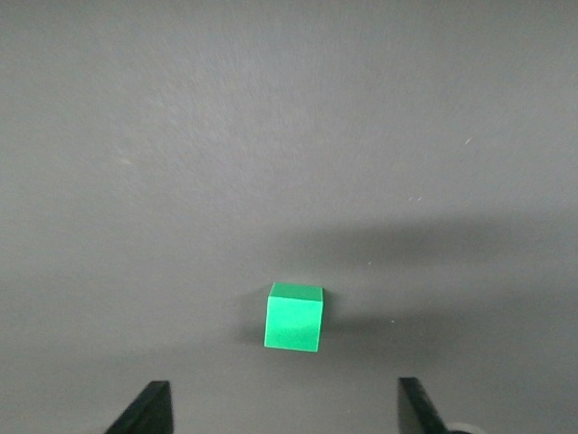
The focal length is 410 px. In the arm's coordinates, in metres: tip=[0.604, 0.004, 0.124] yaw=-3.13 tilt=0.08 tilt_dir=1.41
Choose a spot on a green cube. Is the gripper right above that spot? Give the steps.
Green cube: at (293, 305)
Going straight down, the gripper lands at: (298, 327)
Error right in the image ≈ -0.002 m
Error up in the image ≈ 0.014 m
Image right, in the arm's axes = (cos(yaw), sin(yaw)) = (cos(-3.13), sin(-3.13)) = (-1.000, -0.012)
Image up, in the arm's axes = (-sin(yaw), cos(yaw)) = (0.012, -1.000)
Move = error right · image right + error up · image up = -0.002 · (-1.000, -0.012) + 0.014 · (0.012, -1.000) = (0.002, -0.014) m
Target = tip + move = (0.604, 0.004) + (0.002, -0.014) = (0.606, -0.010) m
Distance to move = √(0.002² + (-0.014)²) = 0.014 m
Lined up (within 0.02 m)? 0.014 < 0.02, so yes
